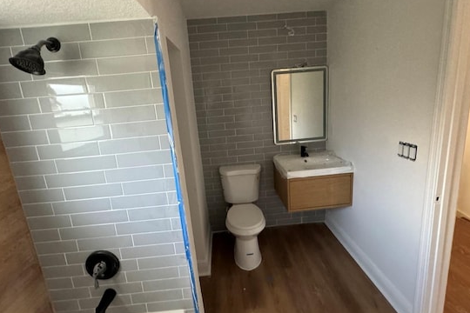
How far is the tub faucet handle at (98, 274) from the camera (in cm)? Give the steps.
Opposite edges: (104, 261), (94, 287)
Physical size ≈ 14.0 cm
Size in pixels = √((104 - 94)² + (287 - 261)²) = 28 px
Focal length ≈ 220 px
Distance = focal length × physical size / size in pixels = 220 × 14.0 / 28 = 110.0 cm
